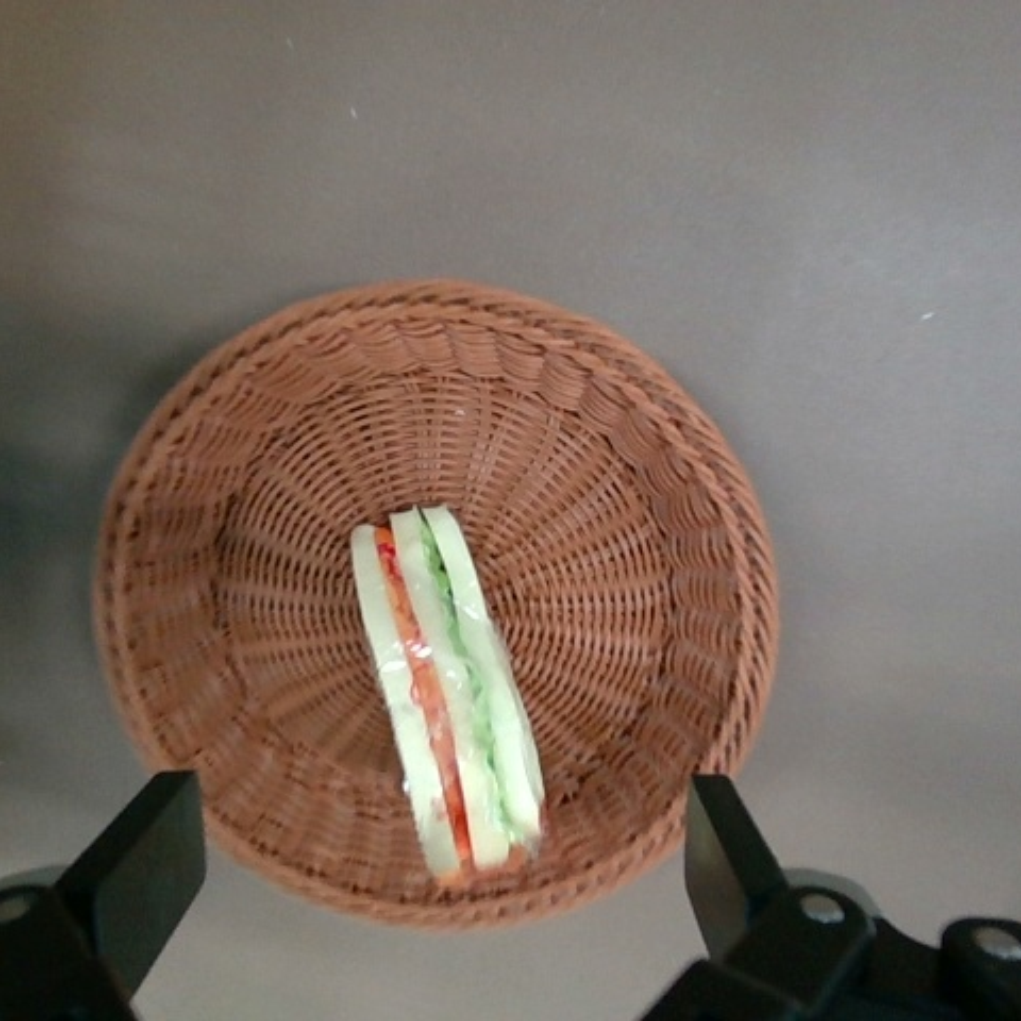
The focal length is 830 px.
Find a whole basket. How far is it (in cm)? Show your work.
Position in the image: (371, 403)
Opposite edges: (96, 604), (775, 604)
Size in the image = 775 − 96 = 679 px
Physical size ≈ 28.8 cm
Distance = focal length × physical size ÷ size in the image = 830 × 28.8 ÷ 679 = 35.2 cm
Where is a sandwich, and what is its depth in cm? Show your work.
Position in the image: (456, 711)
Opposite edges: (398, 512), (498, 869)
Size in the image = √((498 − 398)² + (869 − 512)²) = 371 px
Physical size ≈ 15.1 cm
Distance = focal length × physical size ÷ size in the image = 830 × 15.1 ÷ 371 = 33.8 cm
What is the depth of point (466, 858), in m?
0.299
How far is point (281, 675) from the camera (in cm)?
40.1
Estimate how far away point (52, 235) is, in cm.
36.9
